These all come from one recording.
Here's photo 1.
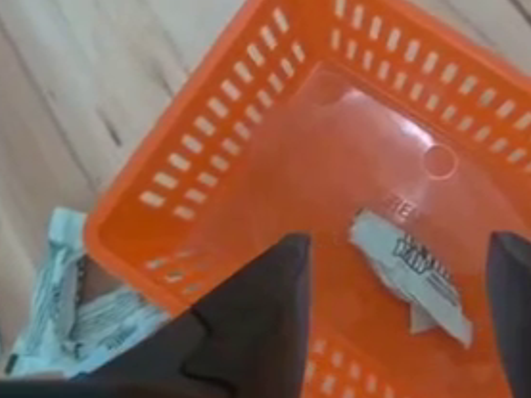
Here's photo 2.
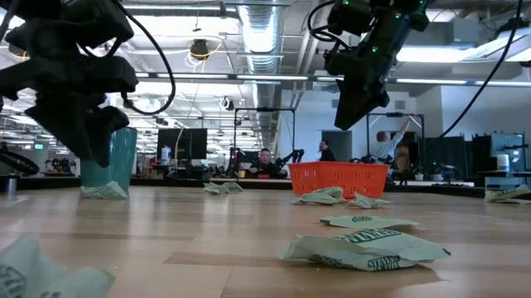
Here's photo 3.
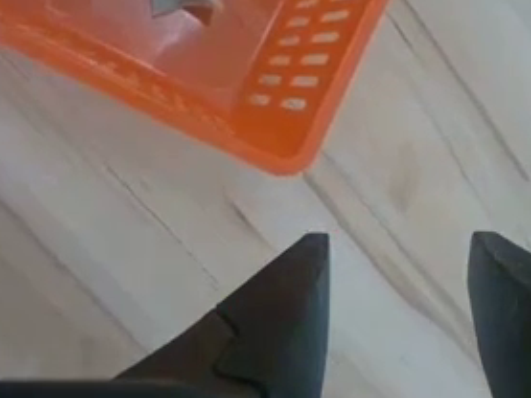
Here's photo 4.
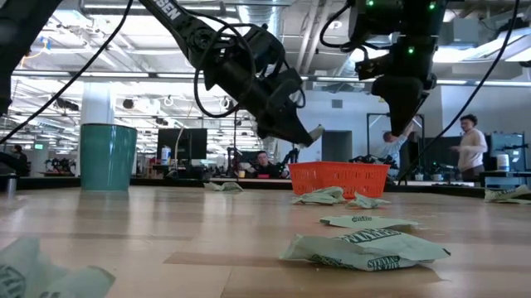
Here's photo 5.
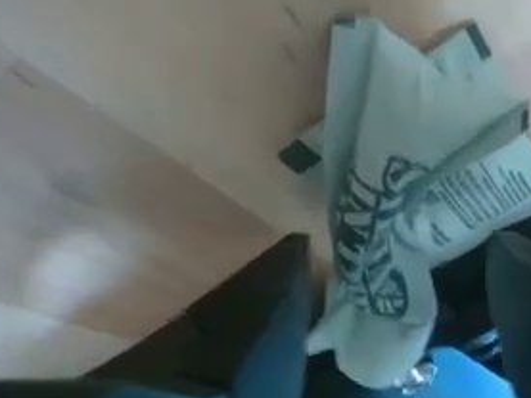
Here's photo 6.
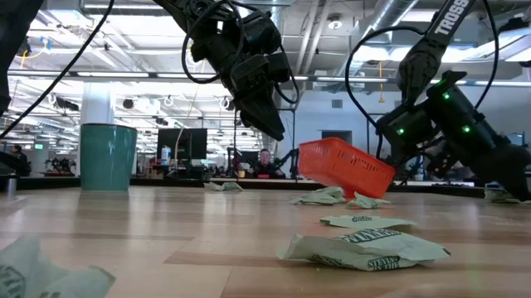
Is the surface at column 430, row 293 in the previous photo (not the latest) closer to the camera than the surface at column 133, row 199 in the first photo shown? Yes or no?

yes

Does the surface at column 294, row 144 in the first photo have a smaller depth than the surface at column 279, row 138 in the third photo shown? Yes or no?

no

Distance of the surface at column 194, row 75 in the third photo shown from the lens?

0.205 meters

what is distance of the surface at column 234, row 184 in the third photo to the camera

0.216 meters

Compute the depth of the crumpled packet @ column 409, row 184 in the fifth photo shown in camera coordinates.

0.099 meters

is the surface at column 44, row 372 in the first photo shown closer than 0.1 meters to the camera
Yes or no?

no

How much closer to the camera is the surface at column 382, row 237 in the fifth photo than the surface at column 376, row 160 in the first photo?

0.127 meters

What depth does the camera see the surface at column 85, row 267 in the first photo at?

0.243 meters

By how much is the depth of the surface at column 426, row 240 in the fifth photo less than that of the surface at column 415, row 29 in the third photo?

0.105 meters

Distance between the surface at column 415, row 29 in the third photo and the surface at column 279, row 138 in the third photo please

0.089 meters

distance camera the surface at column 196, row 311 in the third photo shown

0.219 meters

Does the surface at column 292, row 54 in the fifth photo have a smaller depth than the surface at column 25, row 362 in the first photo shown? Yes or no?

yes

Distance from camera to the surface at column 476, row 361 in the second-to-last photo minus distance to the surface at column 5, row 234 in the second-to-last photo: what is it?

0.030 meters

